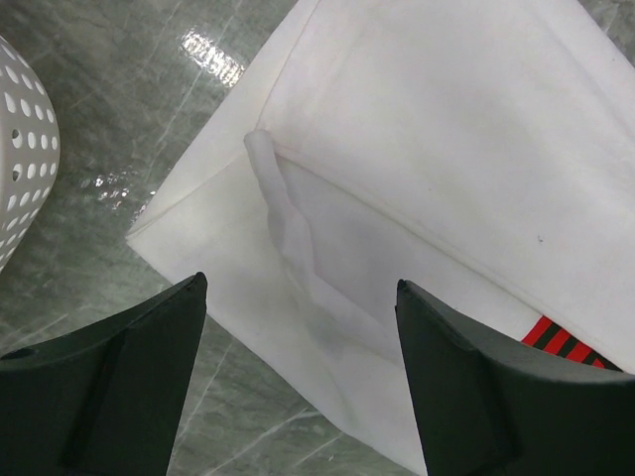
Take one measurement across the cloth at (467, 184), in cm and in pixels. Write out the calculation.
Actual span ≈ 25.5 cm
Endpoints: (293, 385), (601, 31)
Apparent span = sqrt((601 - 293)^2 + (385 - 31)^2) = 469 px
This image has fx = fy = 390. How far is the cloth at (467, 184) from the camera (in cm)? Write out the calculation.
Depth = focal length * actual span / apparent span = 390 * 25.5 / 469 = 21.2 cm
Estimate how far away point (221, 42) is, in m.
0.182
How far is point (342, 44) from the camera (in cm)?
18.8
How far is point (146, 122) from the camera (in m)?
0.186
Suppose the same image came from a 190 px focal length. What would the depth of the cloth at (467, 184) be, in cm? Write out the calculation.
Depth = focal length * actual span / apparent span = 190 * 25.5 / 469 = 10.3 cm
